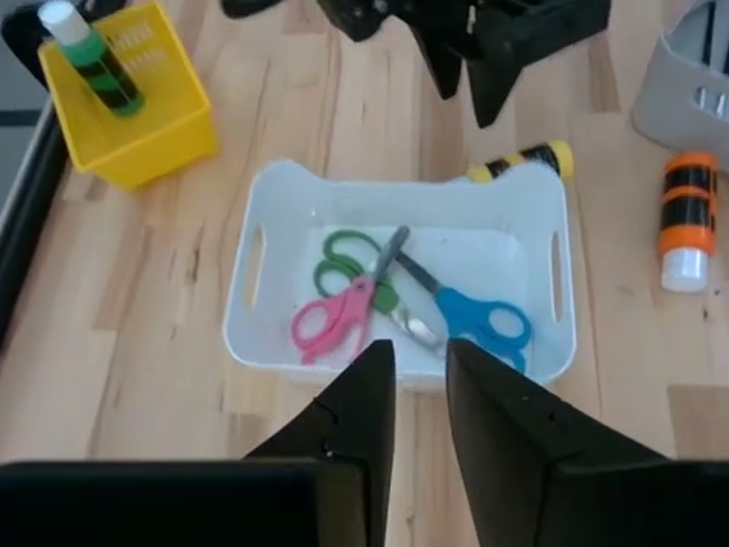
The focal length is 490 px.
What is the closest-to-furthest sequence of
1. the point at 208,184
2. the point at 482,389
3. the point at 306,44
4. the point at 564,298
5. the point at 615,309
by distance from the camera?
1. the point at 482,389
2. the point at 564,298
3. the point at 615,309
4. the point at 208,184
5. the point at 306,44

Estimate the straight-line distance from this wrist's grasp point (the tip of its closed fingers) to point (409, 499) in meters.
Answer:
0.236

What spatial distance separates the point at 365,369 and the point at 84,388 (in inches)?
14.02

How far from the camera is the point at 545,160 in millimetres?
356

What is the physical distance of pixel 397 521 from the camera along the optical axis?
30.5 centimetres

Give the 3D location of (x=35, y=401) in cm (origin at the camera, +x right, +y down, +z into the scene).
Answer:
(-24.3, 9.5, 36.9)

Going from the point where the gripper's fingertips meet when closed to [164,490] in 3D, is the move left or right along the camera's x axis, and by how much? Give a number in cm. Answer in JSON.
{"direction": "left", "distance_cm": 2.8}

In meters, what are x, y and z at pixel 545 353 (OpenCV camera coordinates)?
(0.111, 0.049, 0.295)

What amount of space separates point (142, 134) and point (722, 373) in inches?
19.77

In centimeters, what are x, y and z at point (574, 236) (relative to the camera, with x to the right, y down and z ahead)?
(15.9, -2.8, 36.6)

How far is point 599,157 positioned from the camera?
39.0 centimetres

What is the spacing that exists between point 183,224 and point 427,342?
22.7cm

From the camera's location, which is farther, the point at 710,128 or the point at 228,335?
the point at 710,128

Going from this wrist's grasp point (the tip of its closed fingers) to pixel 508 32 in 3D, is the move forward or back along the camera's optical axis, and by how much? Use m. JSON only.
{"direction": "forward", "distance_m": 0.108}

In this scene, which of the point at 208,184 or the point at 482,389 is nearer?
the point at 482,389

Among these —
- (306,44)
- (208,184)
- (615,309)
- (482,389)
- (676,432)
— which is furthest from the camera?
(306,44)

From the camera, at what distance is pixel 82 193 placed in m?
0.443

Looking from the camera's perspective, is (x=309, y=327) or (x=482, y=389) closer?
(x=482, y=389)

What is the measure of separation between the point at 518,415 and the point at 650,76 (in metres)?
0.378

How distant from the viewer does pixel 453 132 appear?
0.418 meters

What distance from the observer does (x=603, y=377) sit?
0.323 meters

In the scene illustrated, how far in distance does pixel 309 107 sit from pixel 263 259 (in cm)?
18.3

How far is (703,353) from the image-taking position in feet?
1.049

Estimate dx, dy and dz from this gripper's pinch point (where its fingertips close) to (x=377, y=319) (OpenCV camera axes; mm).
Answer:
(-4, 13, 246)

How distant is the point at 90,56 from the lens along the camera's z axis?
412 mm

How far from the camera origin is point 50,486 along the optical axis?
0.035 m

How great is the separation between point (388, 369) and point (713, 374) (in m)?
0.324
